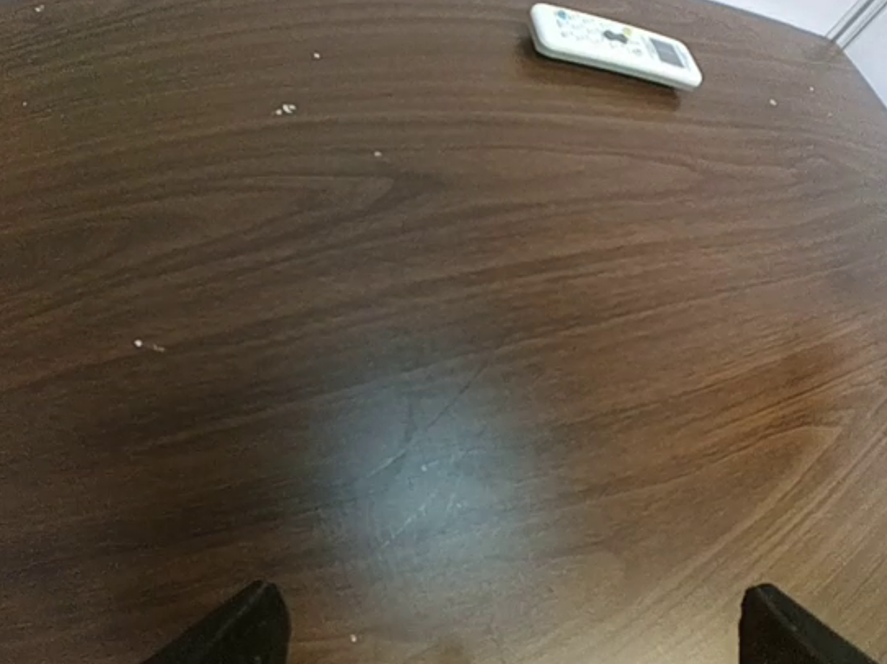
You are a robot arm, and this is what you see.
**In order to align with the white remote control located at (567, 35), should the arm translate left or right?**
right

**on the wrist cam picture how far up or down is the white remote control from where the fingers aim
Report lengths in mm. No need to be exact.**
134 up

**What forward advance puts the fingertips level with the white remote control (mm)? No need to be exact. Digits only.**
310

